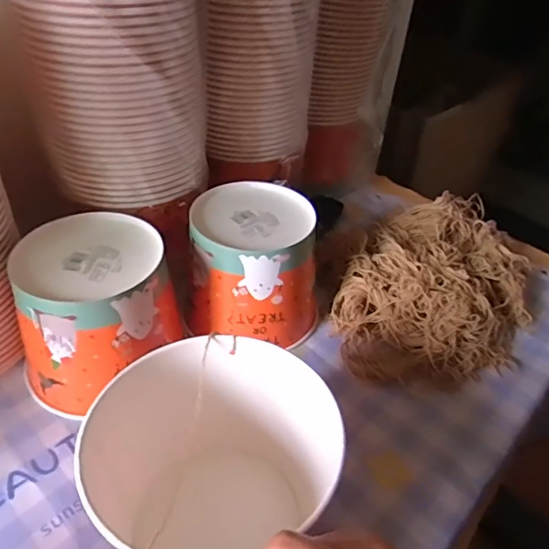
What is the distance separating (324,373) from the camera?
1.737 ft

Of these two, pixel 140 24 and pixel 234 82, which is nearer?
pixel 140 24

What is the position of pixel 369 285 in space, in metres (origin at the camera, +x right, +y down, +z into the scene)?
(0.110, 0.012, 0.569)

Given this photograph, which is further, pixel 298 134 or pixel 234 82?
pixel 298 134

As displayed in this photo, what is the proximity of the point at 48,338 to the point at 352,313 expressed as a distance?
0.316 m

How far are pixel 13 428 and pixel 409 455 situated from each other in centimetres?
36.9

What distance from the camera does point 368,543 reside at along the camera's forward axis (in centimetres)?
23.8

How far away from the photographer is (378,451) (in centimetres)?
46.6

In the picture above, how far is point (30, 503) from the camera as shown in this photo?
1.349ft

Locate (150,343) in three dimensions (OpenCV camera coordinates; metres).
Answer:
(-0.115, 0.064, 0.460)

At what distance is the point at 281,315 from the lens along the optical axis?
51.9 centimetres

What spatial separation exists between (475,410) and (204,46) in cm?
47.0

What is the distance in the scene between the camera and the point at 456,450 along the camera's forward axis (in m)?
0.470

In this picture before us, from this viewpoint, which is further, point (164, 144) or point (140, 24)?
point (164, 144)

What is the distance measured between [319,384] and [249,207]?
0.247 metres

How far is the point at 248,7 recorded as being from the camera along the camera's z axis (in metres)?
0.493

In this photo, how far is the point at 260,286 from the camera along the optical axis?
0.489 metres

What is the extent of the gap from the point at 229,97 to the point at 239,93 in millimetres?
12

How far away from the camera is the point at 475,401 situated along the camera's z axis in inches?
20.44

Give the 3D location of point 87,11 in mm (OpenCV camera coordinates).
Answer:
(-148, -208, 387)

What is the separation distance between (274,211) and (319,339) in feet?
0.514

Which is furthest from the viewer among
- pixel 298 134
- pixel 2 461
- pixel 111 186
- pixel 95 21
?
pixel 298 134

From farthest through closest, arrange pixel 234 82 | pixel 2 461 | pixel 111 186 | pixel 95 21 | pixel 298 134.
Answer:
1. pixel 298 134
2. pixel 234 82
3. pixel 111 186
4. pixel 2 461
5. pixel 95 21
